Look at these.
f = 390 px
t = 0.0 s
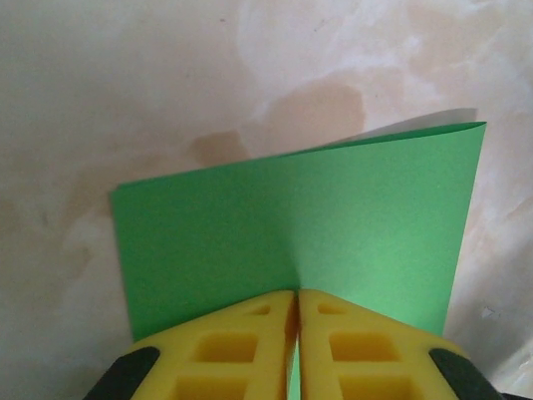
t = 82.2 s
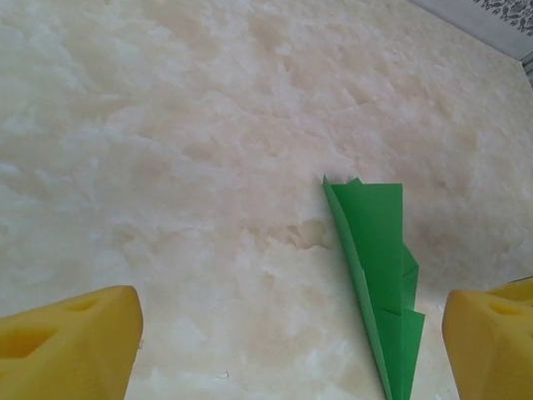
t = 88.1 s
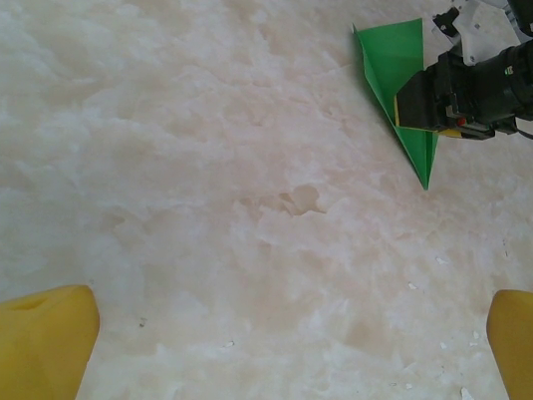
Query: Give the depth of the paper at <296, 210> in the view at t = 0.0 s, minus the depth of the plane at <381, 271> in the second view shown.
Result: -9.1 inches
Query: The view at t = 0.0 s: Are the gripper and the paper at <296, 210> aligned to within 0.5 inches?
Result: no
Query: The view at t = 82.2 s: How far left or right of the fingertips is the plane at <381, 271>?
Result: 2.8 inches to the right
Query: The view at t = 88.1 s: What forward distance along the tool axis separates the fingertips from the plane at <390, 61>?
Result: 14.3 inches
